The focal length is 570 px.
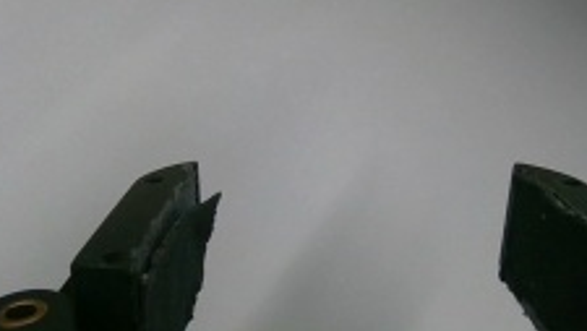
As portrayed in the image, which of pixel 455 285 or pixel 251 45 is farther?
pixel 251 45

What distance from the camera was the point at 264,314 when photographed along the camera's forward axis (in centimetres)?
17.5

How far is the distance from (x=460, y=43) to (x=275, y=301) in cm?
14.3

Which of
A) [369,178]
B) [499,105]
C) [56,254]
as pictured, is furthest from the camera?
[499,105]

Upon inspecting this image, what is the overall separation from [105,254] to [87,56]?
0.546 ft

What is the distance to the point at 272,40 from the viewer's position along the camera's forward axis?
235 millimetres

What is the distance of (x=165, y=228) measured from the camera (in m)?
0.08

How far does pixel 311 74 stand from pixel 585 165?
0.375ft

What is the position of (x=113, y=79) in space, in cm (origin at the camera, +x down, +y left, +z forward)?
(-3.2, 6.8, 21.5)

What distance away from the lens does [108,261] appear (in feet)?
0.23

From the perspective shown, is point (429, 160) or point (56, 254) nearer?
point (56, 254)

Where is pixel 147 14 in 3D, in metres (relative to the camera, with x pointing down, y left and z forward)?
(-0.062, 0.060, 0.235)

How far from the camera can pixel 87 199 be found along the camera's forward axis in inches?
7.43

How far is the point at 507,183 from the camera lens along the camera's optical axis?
211 mm

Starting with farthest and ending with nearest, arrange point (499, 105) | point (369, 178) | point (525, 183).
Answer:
point (499, 105) → point (369, 178) → point (525, 183)

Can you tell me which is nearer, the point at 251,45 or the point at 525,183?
the point at 525,183

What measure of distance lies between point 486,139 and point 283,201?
0.09 metres

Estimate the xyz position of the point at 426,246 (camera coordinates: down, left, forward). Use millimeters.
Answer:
(28, -46, 194)

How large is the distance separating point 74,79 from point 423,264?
144mm

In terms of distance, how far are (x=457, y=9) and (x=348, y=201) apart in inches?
4.64

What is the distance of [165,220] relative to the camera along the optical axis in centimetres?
8.4

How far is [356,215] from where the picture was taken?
197mm

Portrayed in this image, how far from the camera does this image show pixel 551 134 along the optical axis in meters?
0.23
